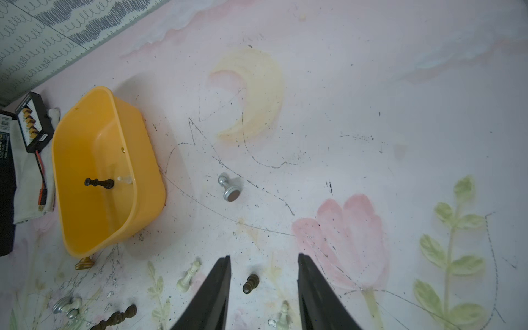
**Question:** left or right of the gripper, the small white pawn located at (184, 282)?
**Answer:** Left

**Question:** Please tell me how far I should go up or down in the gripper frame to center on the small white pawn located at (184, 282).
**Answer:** 17.9 cm down

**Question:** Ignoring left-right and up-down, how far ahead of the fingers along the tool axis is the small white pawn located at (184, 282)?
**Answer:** ~10.3 cm

